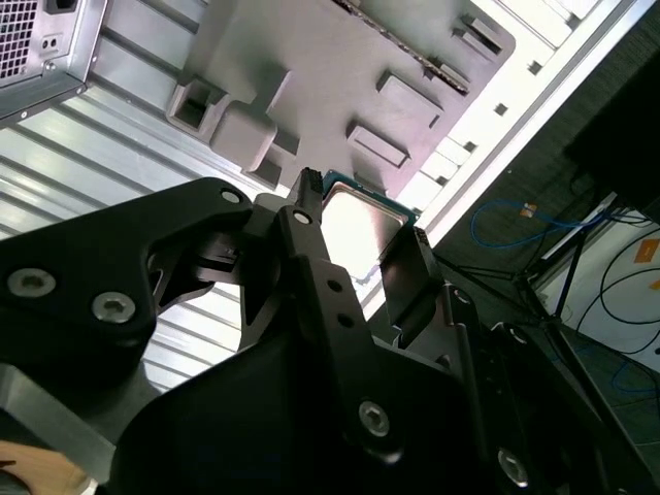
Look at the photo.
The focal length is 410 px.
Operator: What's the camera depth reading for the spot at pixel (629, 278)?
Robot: Maybe 135.0 cm.
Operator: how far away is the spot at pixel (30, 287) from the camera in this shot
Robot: It's roughly 6.1 cm from the lens.
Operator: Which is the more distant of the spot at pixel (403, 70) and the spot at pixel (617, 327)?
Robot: The spot at pixel (617, 327), I'd say.
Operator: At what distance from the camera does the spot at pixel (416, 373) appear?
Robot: Roughly 8.7 cm.
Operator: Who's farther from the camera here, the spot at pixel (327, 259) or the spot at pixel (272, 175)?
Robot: That would be the spot at pixel (272, 175).
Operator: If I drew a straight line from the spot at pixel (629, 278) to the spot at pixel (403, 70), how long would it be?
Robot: My estimate is 141.5 cm.
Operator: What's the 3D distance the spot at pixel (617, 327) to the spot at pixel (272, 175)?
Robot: Around 161.7 cm, point to point.
